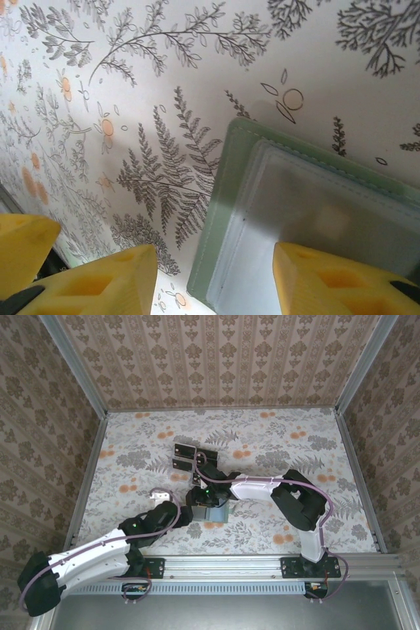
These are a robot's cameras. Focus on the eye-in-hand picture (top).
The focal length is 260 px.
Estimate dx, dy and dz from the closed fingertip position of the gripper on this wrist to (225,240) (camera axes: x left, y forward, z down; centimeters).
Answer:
(-0.6, 3.1, 0.5)

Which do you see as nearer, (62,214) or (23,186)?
(62,214)

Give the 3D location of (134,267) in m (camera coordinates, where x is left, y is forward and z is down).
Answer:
(0.022, 0.072, 0.031)

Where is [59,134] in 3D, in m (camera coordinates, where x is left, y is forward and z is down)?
(0.133, 0.221, -0.020)

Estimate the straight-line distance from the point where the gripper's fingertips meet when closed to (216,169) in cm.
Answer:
4.0

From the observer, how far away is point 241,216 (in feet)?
0.372

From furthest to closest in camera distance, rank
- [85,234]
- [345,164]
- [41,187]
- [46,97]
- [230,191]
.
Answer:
[41,187]
[85,234]
[46,97]
[230,191]
[345,164]

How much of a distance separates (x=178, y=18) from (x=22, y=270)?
0.534ft

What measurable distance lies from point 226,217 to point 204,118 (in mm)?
47

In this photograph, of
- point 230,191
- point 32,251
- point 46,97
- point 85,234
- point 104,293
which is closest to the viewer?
point 104,293

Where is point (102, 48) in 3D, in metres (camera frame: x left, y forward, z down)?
(0.065, 0.151, -0.064)

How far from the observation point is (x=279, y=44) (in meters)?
0.087

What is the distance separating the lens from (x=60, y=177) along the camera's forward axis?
0.806ft

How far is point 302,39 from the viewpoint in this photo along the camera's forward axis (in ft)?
0.271

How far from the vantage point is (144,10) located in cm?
12.3

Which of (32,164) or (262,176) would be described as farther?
(32,164)

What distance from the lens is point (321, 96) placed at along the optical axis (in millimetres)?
83

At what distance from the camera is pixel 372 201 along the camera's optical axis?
0.080 metres

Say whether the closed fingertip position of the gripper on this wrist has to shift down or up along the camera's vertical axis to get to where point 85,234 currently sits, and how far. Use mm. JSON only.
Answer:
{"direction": "down", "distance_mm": 37}

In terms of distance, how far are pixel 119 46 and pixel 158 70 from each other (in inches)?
1.33

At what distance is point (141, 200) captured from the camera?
0.543 feet

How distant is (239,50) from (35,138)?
25.6cm

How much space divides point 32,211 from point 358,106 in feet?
1.299

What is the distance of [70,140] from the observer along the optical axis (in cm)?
21.1

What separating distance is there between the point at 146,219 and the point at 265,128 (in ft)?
0.357

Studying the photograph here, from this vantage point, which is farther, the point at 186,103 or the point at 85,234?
the point at 85,234

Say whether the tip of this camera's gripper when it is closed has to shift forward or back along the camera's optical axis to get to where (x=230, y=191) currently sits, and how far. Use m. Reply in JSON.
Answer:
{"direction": "forward", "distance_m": 0.021}
